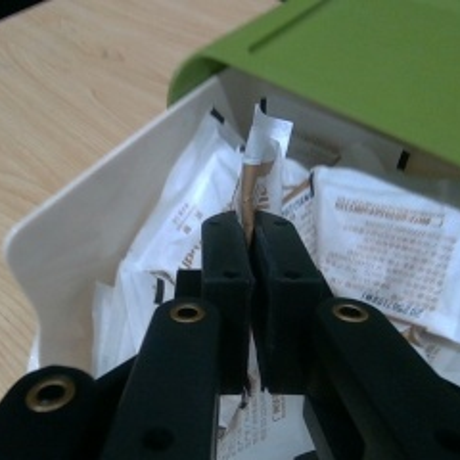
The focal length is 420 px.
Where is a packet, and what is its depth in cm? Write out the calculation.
Location: (411, 230)
Opposite edges: (395, 317), (411, 178)
Span in the image = √((411 − 395)² + (317 − 178)²) = 140 px
Physical span ≈ 4.8 cm
Distance = focal length × physical span ÷ span in the image = 420 × 4.8 ÷ 140 = 14.4 cm
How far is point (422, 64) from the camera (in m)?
0.153
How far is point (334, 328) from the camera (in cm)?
6.8
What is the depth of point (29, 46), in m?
0.409
